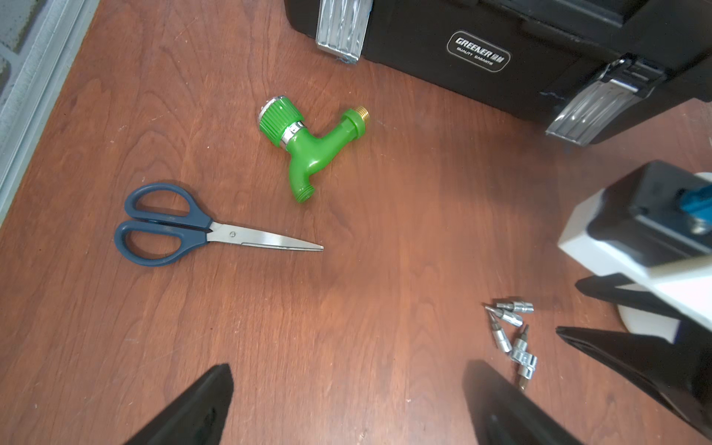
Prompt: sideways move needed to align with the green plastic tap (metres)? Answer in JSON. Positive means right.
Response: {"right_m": -0.038}

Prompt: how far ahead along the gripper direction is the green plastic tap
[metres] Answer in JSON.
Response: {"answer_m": 0.171}

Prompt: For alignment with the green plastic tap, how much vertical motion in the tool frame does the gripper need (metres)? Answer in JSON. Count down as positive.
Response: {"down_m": -0.051}

